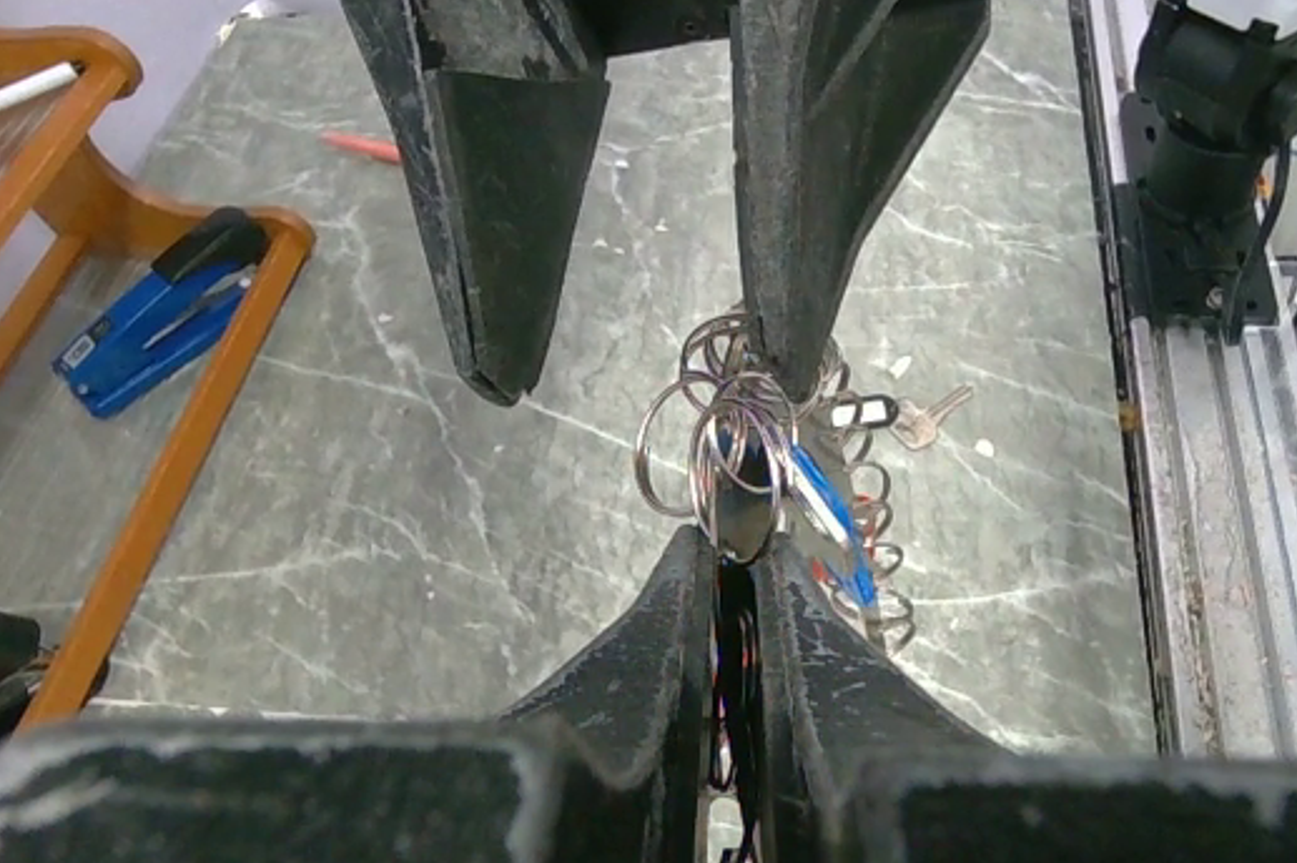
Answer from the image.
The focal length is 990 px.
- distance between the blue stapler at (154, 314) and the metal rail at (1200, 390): 620 millimeters
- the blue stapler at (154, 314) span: 150 millimeters
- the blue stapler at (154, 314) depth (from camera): 600 millimeters
